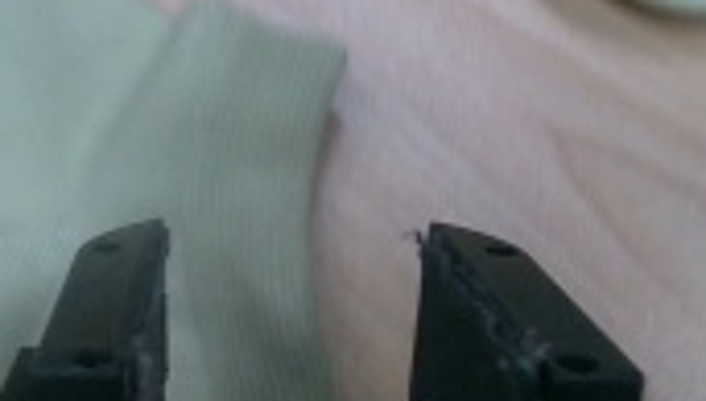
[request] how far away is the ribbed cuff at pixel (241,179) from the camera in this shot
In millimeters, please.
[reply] 108
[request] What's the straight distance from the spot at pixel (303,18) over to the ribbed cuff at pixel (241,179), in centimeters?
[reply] 4.8
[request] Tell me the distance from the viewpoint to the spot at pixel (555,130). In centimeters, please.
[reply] 14.2
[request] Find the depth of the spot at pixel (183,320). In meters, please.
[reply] 0.107
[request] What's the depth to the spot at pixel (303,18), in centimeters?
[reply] 14.7
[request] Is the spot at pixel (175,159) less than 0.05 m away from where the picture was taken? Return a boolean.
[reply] false
